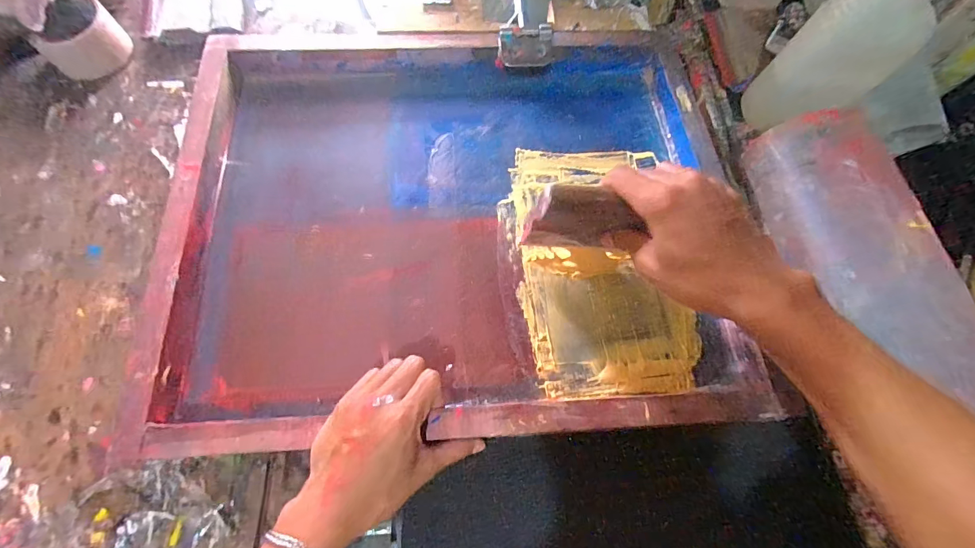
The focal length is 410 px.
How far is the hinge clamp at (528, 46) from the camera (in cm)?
48.8
